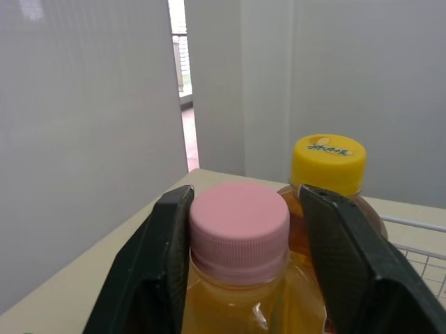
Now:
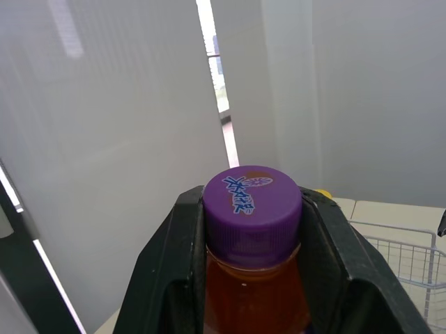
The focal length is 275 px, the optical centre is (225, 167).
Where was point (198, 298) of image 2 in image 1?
on the gripper
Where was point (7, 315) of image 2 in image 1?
out of view
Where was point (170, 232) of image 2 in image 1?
on the gripper
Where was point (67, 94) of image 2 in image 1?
out of view
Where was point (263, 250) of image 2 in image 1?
on the gripper
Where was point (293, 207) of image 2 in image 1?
on the gripper
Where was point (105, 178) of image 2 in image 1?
out of view
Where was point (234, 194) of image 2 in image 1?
moved
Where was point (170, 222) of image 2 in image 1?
on the gripper
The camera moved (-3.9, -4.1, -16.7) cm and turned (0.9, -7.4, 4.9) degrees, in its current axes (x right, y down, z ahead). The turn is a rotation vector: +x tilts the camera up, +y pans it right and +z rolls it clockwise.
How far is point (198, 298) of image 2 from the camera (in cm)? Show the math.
Same point in image 1: it moves with the camera, so can't triangulate
Estimated depth ≈ 6.4 cm
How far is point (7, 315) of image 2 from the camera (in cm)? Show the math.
Same point in image 1: out of view, so can't triangulate
Estimated depth ≈ 53.9 cm
